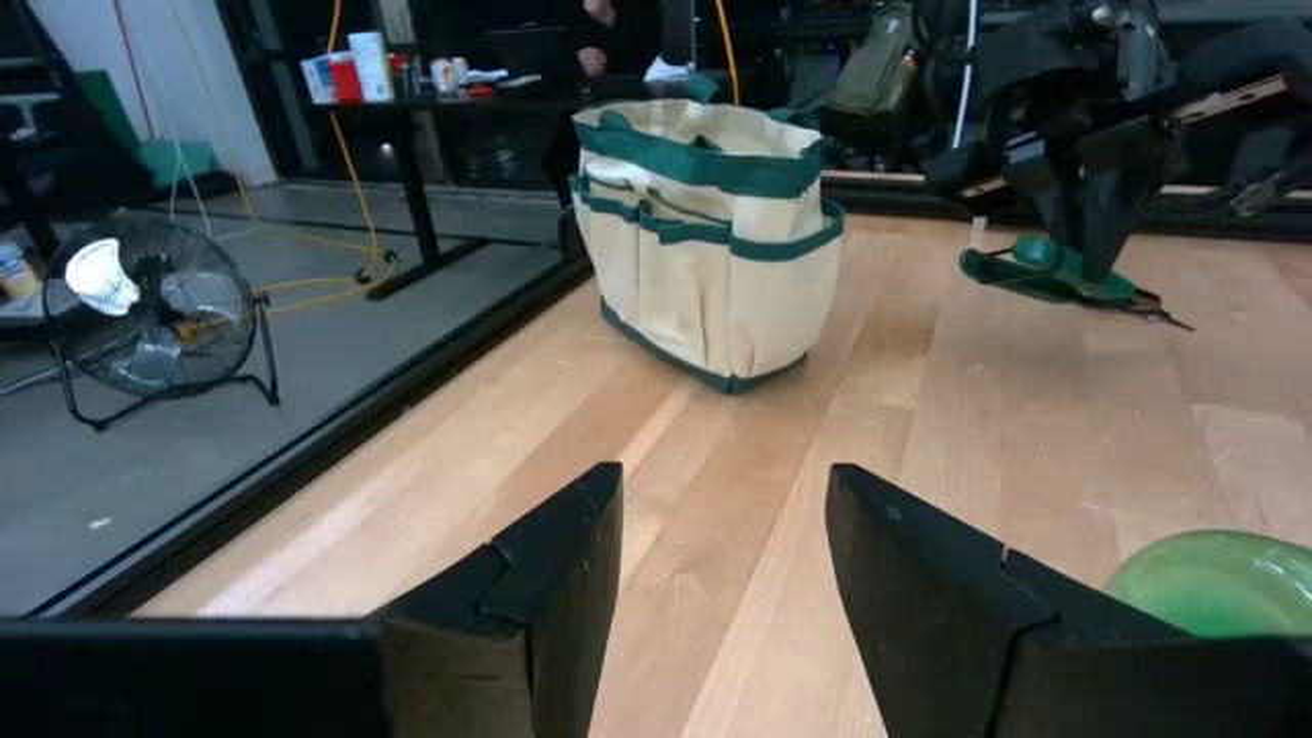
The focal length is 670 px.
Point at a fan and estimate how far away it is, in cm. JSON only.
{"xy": [156, 318], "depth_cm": 185.4}
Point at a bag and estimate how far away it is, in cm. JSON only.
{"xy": [708, 224], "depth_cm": 35.6}
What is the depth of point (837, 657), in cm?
23.7
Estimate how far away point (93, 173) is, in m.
2.797
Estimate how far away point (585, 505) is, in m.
0.088
